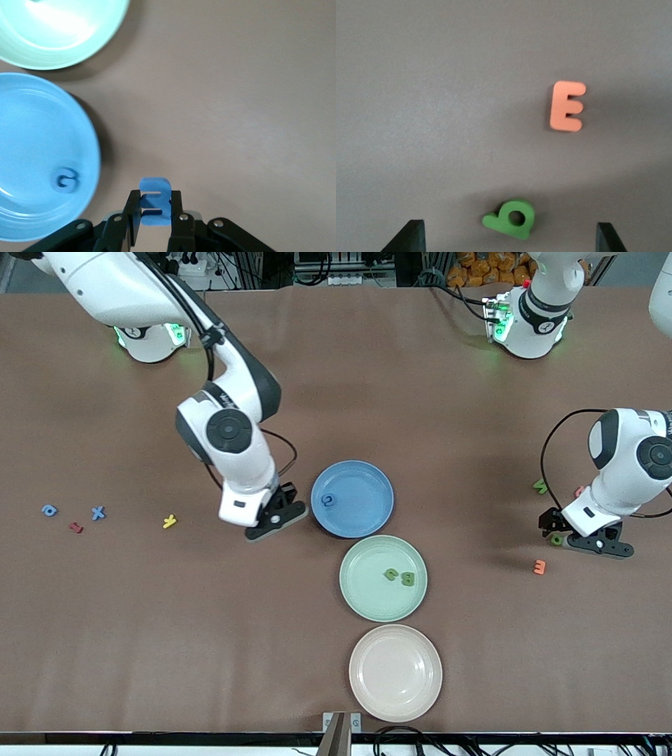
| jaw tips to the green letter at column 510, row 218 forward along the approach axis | 3.5 centimetres |
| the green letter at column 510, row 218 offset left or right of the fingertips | 0.3 centimetres to the left |
